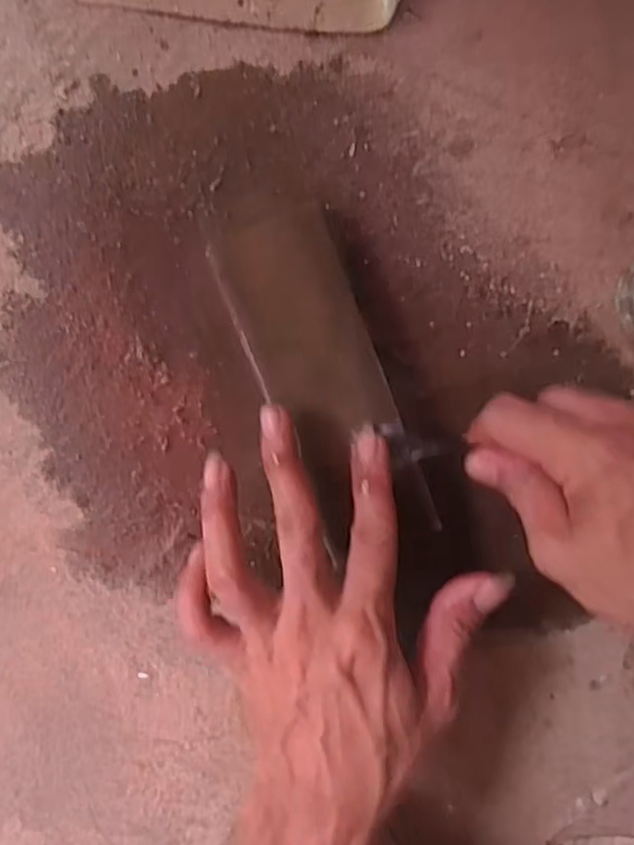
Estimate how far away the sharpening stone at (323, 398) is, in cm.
35.7
